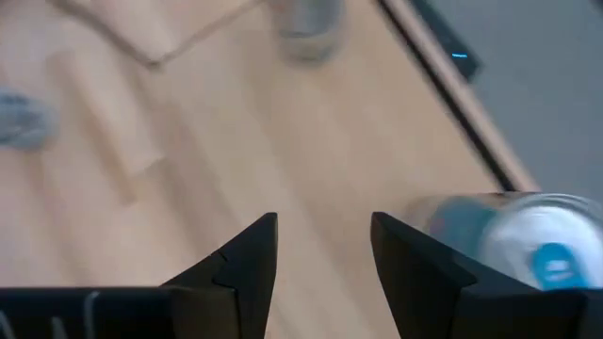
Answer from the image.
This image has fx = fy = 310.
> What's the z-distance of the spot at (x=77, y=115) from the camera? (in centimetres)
The camera is separated from the spot at (x=77, y=115) by 34.2 centimetres.
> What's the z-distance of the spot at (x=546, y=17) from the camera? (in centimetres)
The camera is separated from the spot at (x=546, y=17) by 106.3 centimetres.
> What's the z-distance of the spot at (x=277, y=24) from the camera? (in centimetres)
The camera is separated from the spot at (x=277, y=24) by 21.0 centimetres.
